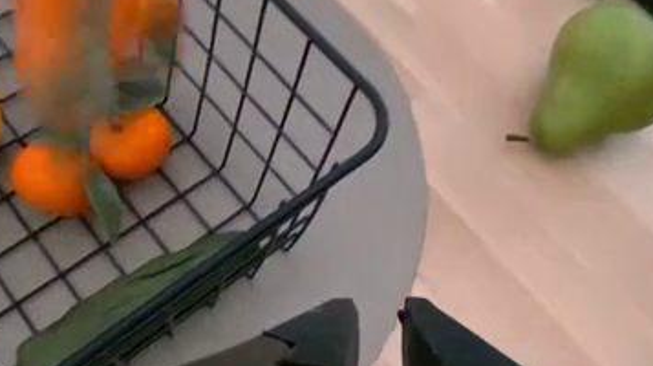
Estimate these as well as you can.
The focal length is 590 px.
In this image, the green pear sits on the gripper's right.
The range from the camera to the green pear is 35 cm.
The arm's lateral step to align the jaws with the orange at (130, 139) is 12 cm to the left.
